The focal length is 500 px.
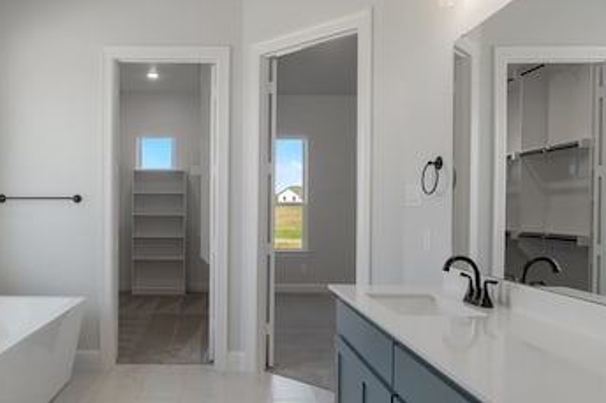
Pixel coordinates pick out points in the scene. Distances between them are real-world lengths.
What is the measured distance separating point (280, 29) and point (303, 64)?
2.22 metres

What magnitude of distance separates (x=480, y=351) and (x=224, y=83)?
284cm

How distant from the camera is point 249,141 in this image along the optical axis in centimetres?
366

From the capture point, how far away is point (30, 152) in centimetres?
345

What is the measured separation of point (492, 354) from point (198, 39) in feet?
10.1

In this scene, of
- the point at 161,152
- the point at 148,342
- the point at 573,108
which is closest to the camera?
the point at 573,108

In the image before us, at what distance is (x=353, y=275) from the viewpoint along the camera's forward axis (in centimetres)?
700

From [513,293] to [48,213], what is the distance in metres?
3.06

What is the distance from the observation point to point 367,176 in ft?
10.4

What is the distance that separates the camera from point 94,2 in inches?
140

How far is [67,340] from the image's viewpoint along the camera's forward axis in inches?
121

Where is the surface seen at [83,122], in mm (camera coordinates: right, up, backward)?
(-1645, 594, -3521)

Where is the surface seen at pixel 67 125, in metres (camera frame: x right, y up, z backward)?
(-1.76, 0.57, -3.50)

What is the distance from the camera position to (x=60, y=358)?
300 centimetres

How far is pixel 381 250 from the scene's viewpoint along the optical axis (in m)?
3.06

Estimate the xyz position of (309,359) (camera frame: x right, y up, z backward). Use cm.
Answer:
(2, -128, -405)

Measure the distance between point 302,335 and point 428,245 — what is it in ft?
8.21

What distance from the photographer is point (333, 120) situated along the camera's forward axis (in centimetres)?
716

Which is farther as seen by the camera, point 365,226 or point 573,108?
point 365,226

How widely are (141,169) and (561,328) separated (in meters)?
6.07

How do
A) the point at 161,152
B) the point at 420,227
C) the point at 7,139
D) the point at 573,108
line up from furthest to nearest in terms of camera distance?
the point at 161,152
the point at 7,139
the point at 420,227
the point at 573,108

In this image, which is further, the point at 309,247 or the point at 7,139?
the point at 309,247

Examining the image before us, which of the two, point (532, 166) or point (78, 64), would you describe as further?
point (78, 64)
